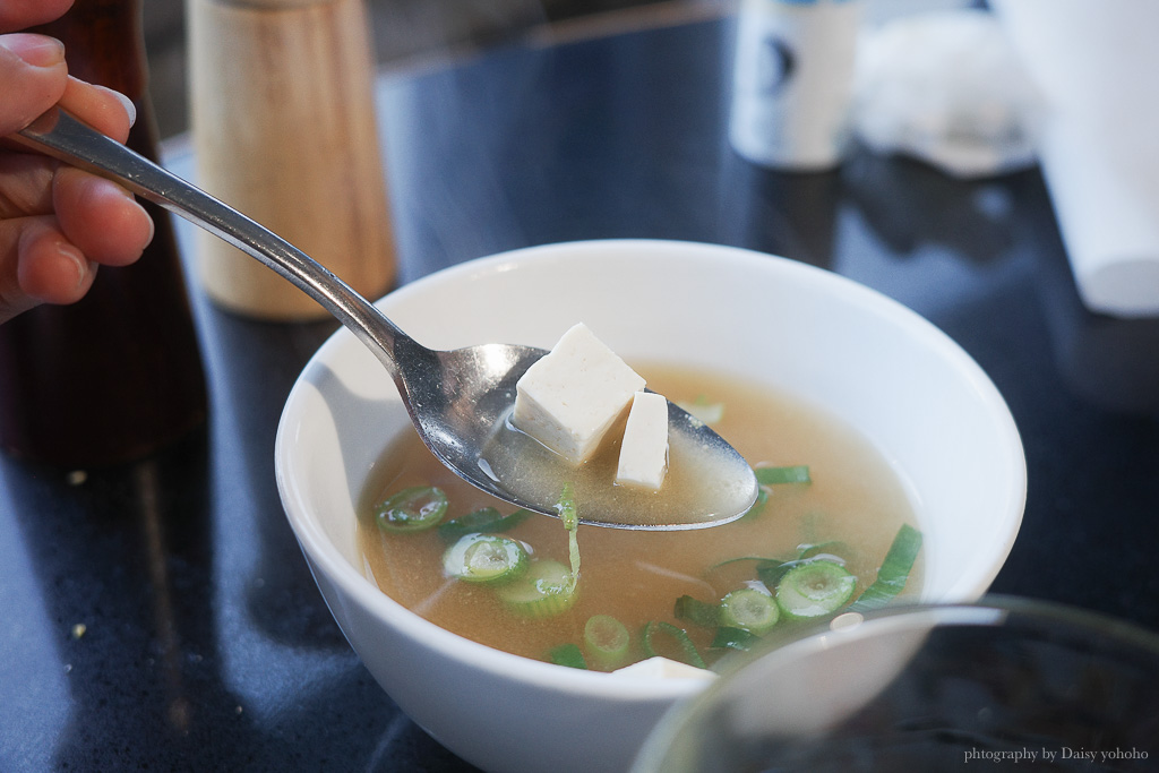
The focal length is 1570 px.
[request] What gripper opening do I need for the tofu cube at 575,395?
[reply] 0.02 m.
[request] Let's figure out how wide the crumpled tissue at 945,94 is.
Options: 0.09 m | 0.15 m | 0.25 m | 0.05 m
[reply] 0.05 m
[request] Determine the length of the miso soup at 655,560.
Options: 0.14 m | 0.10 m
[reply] 0.10 m
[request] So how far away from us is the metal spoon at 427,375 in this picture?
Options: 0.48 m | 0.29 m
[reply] 0.29 m
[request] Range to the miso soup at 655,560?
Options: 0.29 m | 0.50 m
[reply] 0.29 m
